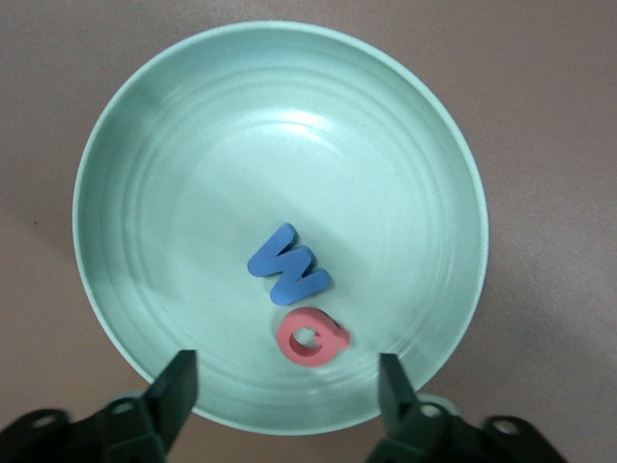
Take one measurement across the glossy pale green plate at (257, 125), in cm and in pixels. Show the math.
Physical size ≈ 19.4 cm
Opposite edges: (106, 109), (456, 345)
Apparent size = sqrt((456 - 106)^2 + (345 - 109)^2) = 422 px
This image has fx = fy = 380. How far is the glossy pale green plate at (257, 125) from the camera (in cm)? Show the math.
Distance = focal length * physical size / apparent size = 380 * 19.4 / 422 = 17.5 cm
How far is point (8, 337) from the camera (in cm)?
23.9
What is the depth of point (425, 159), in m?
0.174
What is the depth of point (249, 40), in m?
0.162
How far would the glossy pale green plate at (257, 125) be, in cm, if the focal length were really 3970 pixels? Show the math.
Distance = focal length * physical size / apparent size = 3970 * 19.4 / 422 = 182.5 cm
